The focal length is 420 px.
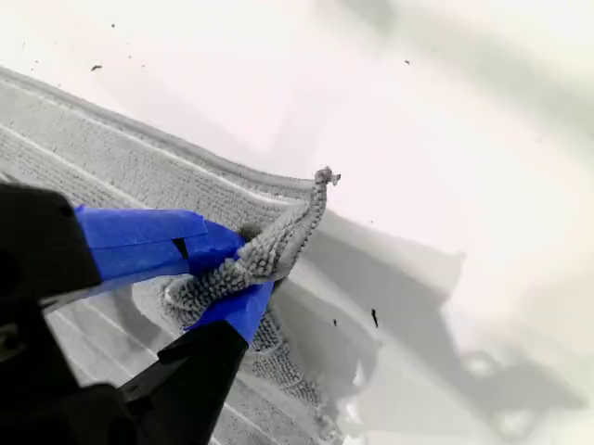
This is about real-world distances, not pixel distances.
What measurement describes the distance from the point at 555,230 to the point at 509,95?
2.02 inches

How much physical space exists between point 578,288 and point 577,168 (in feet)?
0.141

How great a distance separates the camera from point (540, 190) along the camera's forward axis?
0.499 ft

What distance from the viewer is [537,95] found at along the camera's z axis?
148mm

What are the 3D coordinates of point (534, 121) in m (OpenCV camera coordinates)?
(0.083, -0.036, 0.150)

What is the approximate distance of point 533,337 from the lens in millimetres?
160

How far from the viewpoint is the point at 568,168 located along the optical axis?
0.147m

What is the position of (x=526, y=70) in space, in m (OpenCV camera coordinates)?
(0.080, -0.053, 0.149)

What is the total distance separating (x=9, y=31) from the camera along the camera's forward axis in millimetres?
298

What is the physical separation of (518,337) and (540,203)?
0.053m

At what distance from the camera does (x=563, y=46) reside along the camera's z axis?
142mm

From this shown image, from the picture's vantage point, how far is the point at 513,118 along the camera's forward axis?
15.3cm

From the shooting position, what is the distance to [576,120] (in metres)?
0.144

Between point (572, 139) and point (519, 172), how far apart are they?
0.019 metres

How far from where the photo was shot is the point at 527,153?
15.2 cm

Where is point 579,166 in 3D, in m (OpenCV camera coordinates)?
(0.096, -0.019, 0.145)
